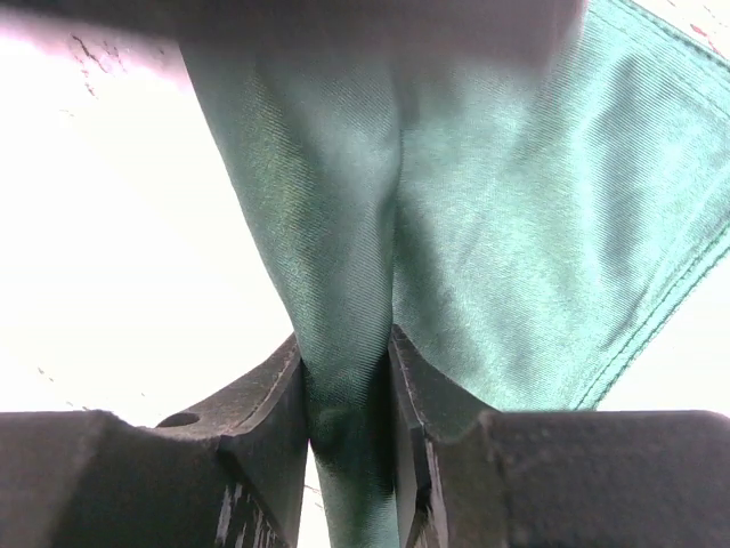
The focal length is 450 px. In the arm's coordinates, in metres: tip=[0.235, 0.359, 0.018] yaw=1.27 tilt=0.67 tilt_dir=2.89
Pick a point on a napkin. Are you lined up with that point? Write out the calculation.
Napkin: at (548, 228)
Going straight down, the gripper lands at: (349, 335)
Error right in the image: about 0.062 m
Error up in the image: about 0.035 m
Image right, in the arm's axes = (cos(yaw), sin(yaw)) = (cos(1.27), sin(1.27)) = (0.296, 0.955)
Image up, in the arm's axes = (-sin(yaw), cos(yaw)) = (-0.955, 0.296)
Move = error right * image right + error up * image up = 0.062 * (0.296, 0.955) + 0.035 * (-0.955, 0.296) = (-0.015, 0.070) m
New position = tip + move = (0.235, 0.359) + (-0.015, 0.070) = (0.220, 0.429) m
Distance to move = sqrt((-0.015)^2 + 0.070^2) = 0.072 m
Lined up (within 0.02 m)? 0.072 >= 0.02, so no
